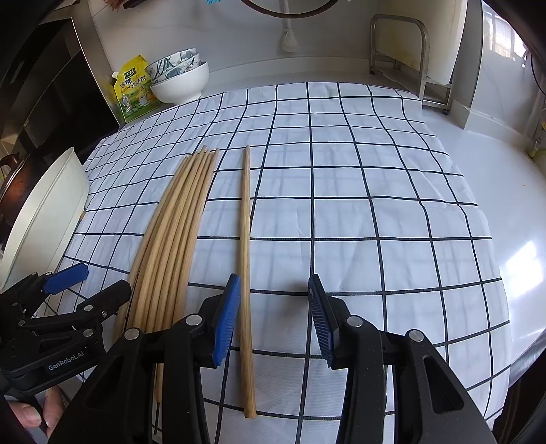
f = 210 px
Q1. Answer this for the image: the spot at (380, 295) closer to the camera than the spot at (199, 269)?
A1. Yep

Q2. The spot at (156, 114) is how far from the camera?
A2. Approximately 32.7 centimetres

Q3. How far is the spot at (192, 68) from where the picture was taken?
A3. Approximately 29.8 centimetres

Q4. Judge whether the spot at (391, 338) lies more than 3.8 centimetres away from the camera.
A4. Yep

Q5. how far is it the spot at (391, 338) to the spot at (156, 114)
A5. Approximately 48.0 centimetres

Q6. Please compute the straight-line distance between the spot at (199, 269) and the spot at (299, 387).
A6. Approximately 10.4 centimetres

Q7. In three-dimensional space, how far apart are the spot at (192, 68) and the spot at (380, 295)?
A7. Approximately 46.9 centimetres

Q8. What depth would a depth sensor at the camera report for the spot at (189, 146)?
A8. Approximately 24.2 centimetres

